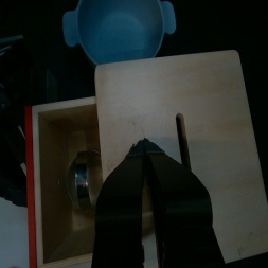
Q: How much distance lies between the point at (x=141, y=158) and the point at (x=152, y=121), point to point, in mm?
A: 37 millimetres
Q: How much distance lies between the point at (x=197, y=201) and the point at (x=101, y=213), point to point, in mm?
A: 42 millimetres
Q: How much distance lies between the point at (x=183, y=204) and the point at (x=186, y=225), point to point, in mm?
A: 7 millimetres
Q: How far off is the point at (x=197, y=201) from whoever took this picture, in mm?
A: 72 millimetres
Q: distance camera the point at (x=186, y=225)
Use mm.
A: 71 millimetres
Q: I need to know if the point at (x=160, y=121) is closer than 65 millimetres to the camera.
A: no
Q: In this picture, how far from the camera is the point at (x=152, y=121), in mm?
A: 141 millimetres
